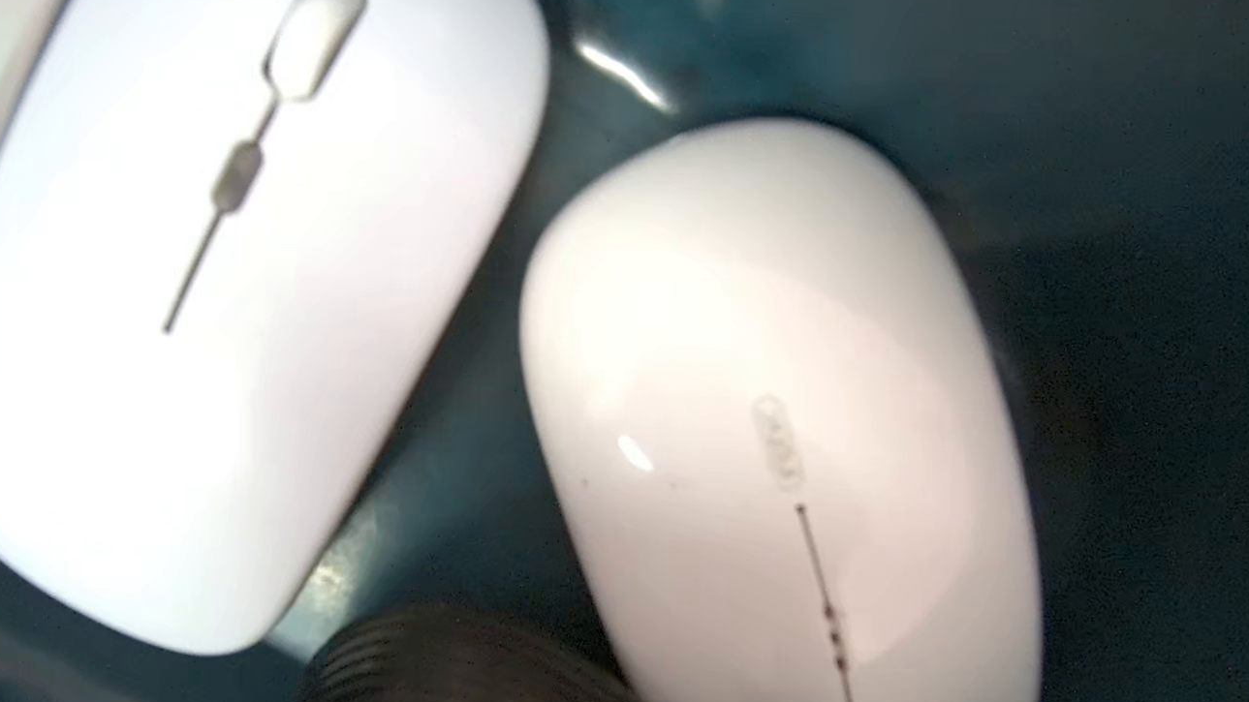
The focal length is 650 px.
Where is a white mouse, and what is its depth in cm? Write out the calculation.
Location: (761, 379)
Edge pixels: (578, 551), (1006, 409)
Span in pixels = √((1006 - 578)² + (551 - 409)²) = 451 px
Real span ≈ 5.6 cm
Distance = focal length · real span / span in pixels = 650 · 5.6 / 451 = 8.1 cm
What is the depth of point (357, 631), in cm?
9.4
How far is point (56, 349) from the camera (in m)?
0.081
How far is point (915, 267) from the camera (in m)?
0.079
